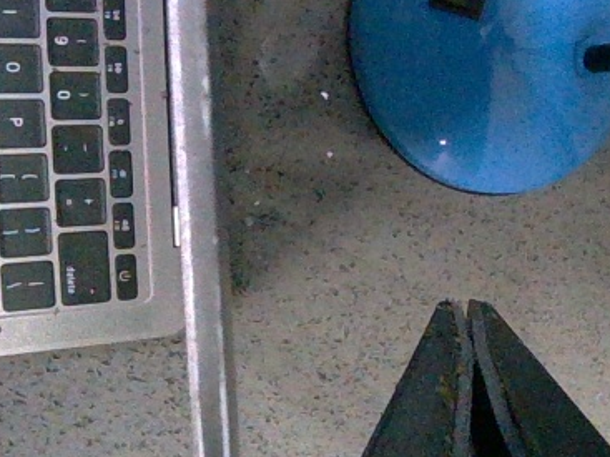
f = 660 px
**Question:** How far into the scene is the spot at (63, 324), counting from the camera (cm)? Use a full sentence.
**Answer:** The distance between the lens and the spot at (63, 324) is 25.2 centimeters.

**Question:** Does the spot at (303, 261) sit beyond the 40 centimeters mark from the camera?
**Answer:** No.

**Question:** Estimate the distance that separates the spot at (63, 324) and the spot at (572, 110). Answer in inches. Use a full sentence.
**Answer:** Taking depth into account, the spot at (63, 324) and the spot at (572, 110) are 8.7 inches apart.

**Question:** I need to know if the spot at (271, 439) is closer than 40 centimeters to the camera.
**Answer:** Yes.

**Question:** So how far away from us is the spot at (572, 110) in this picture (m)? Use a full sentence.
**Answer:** The depth of the spot at (572, 110) is 0.275 meters.

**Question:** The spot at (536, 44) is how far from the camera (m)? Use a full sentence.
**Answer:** The depth of the spot at (536, 44) is 0.262 meters.

